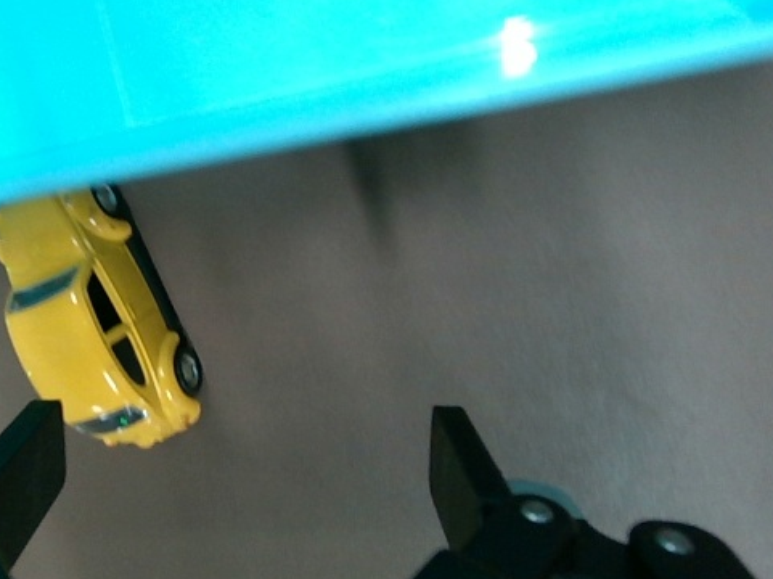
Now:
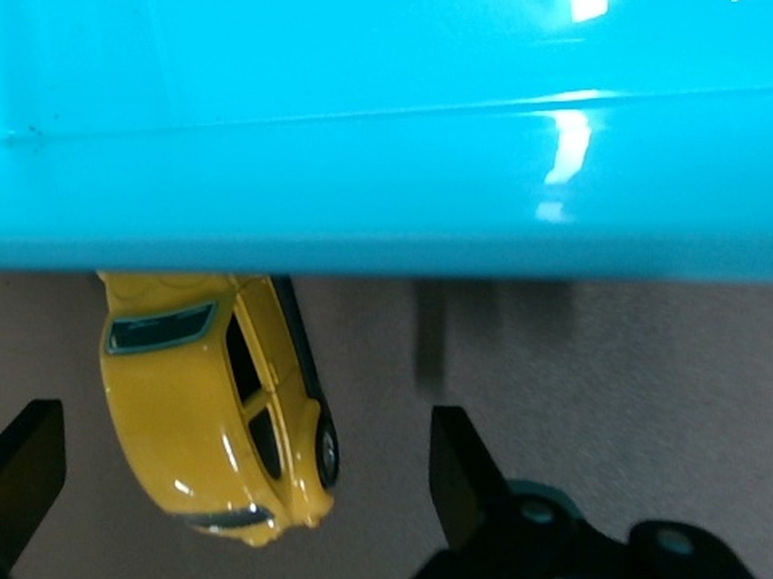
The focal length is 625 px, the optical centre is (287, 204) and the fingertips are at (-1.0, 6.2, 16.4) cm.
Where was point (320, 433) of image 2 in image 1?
[179, 356]
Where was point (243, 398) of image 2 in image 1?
[105, 329]
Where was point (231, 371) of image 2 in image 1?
[93, 310]
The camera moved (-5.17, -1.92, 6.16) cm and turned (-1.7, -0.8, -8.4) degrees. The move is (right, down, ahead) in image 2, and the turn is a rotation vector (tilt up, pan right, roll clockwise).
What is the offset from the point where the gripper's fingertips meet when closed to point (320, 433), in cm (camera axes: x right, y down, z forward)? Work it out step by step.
Same point in image 1: (179, 356)
Lens distortion: small
Without the rotation = (179, 356) rotated by (1.7, 0.8, 8.4) degrees = (169, 320)
Parallax in x = 169 - 320 = -151 px
Pixels from centre = 169 - 287 = -118 px
Depth = (focal length * move right - pixels from centre * move ahead) / parallax = (625 * (-5.17) - (-118) * 6.16) / (-151) = (-3231.25 - (-726.88)) / (-151) = -2504.37 / (-151) = 16.6 cm
Right of the camera = (x - centre x) * depth / focal length = (320 - 287) * 16.6 / 625 = 0.9 cm
Down from the camera = (y - centre y) * depth / focal length = (433 - 204) * 16.6 / 625 = 6.1 cm
Offset = (right, down, depth) - fingertips = (0.9, 6.1, 16.6) - (-1.0, 6.2, 16.4) = (1.9, -0.1, 0.2) cm
Would the fingertips close on that exact spot? yes
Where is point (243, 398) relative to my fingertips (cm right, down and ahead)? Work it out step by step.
Same point in image 1: (105, 329)
Lens distortion: small
Without the rotation = (105, 329) rotated by (1.7, 0.8, 8.4) degrees = (100, 282)
Parallax in x = 100 - 243 = -143 px
Pixels from centre = 100 - 287 = -187 px
Depth = (focal length * move right - pixels from centre * move ahead) / parallax = (625 * (-5.17) - (-187) * 6.16) / (-143) = (-3231.25 - (-1151.92)) / (-143) = -2079.33 / (-143) = 14.5 cm
Right of the camera = (x - centre x) * depth / focal length = (243 - 287) * 14.5 / 625 = -1.0 cm
Down from the camera = (y - centre y) * depth / focal length = (398 - 204) * 14.5 / 625 = 4.5 cm
Offset = (right, down, depth) - fingertips = (-1.0, 4.5, 14.5) - (-1.0, 6.2, 16.4) = (0.0, -1.7, -1.9) cm
Would the fingertips close on that exact spot? no
